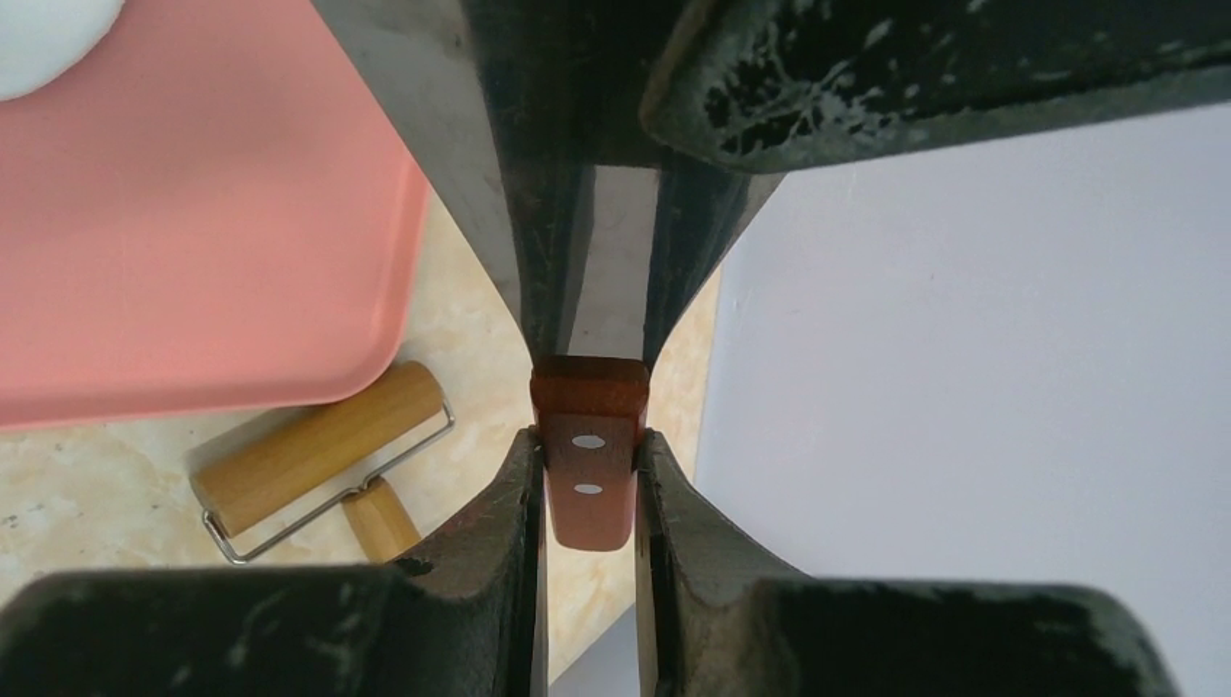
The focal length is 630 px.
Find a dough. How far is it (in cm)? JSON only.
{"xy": [52, 29], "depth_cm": 17.2}
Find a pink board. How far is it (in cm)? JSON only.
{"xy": [215, 188], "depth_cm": 22.4}
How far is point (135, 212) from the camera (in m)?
0.21
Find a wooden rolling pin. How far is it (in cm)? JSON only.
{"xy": [283, 465], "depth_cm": 25.9}
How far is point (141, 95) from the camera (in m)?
0.20
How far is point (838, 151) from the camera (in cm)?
5.2
